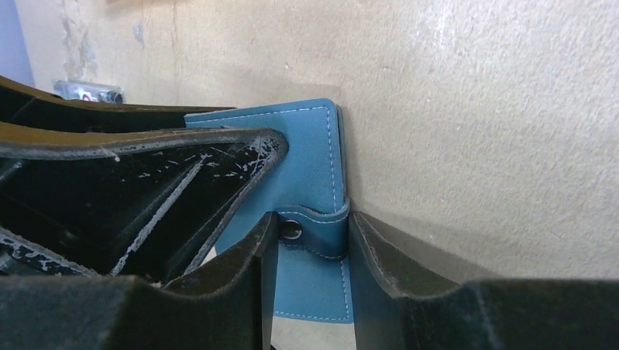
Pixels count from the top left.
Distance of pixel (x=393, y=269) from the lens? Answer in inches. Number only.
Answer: 3.2
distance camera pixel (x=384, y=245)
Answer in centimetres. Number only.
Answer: 10.1
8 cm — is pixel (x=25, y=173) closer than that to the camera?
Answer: no
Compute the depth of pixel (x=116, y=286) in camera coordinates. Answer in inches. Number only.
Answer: 1.4
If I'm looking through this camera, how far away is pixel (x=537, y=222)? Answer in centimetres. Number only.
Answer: 10.2
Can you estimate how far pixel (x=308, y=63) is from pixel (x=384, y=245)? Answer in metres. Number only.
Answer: 0.087
